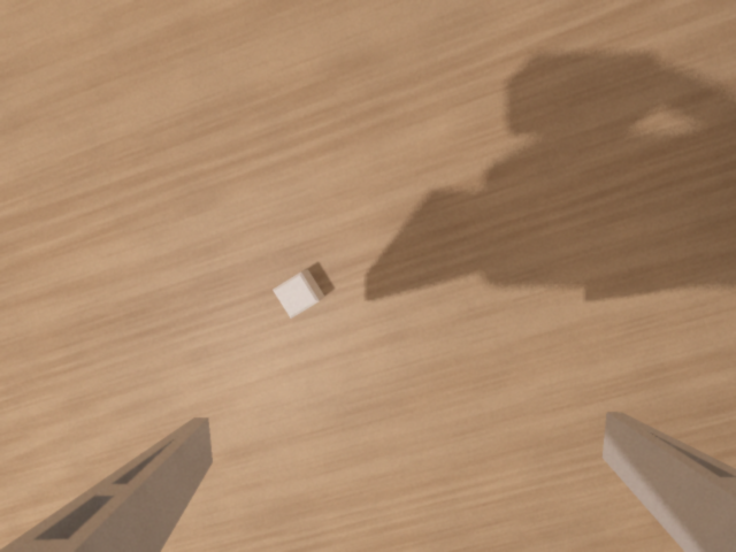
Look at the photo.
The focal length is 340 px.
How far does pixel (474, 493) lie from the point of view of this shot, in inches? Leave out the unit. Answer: 8.1
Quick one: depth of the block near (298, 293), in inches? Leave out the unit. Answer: 7.1
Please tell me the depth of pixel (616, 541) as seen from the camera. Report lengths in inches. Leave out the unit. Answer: 8.0
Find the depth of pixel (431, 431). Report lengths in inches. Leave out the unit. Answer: 8.0
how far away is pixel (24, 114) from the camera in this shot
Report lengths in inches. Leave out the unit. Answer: 7.8
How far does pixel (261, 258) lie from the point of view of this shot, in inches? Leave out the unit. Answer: 7.8
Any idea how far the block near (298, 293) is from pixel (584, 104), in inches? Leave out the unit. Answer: 7.2
